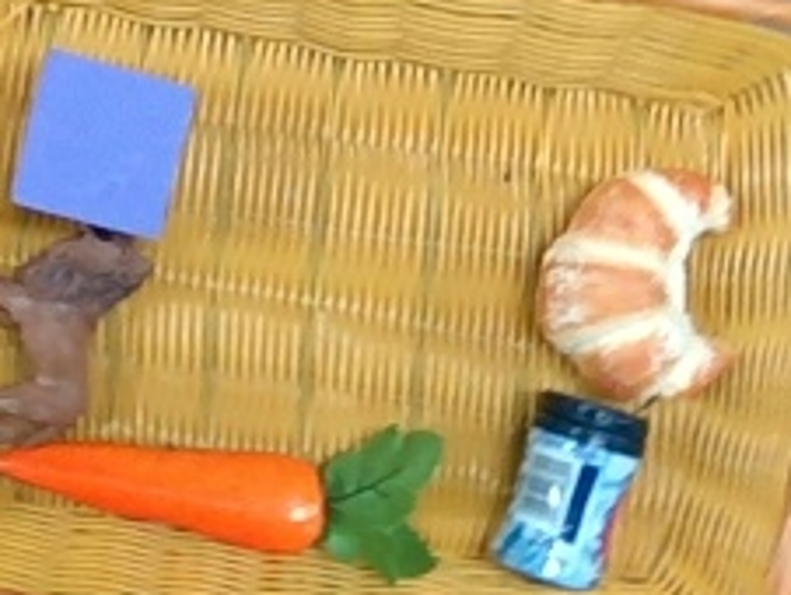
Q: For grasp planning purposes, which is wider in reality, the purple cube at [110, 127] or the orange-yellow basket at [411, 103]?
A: orange-yellow basket
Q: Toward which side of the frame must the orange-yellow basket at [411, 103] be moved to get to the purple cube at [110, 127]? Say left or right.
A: left
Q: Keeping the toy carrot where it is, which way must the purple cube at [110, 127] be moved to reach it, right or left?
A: right
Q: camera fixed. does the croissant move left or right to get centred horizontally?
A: left
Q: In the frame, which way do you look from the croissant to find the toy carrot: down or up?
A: down
